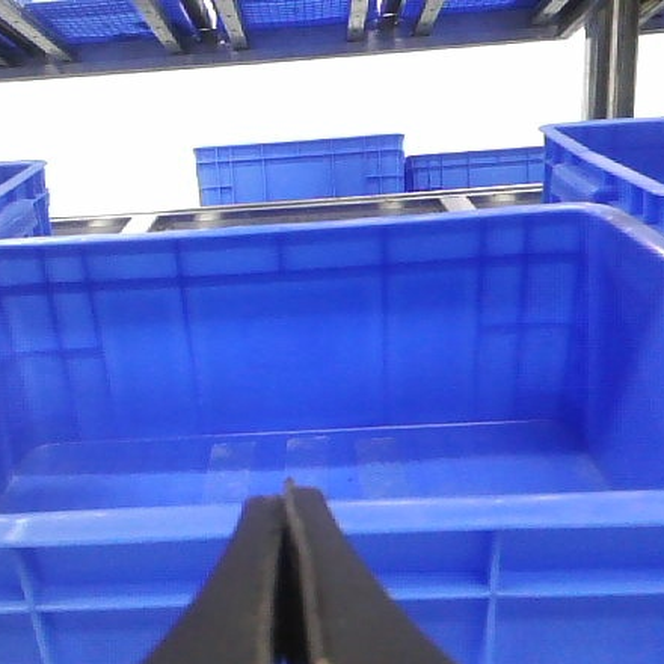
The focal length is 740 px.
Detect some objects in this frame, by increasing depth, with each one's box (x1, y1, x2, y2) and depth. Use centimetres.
blue plastic bin: [195, 134, 404, 205], 151.1 cm
blue plastic bin: [406, 146, 543, 192], 181.3 cm

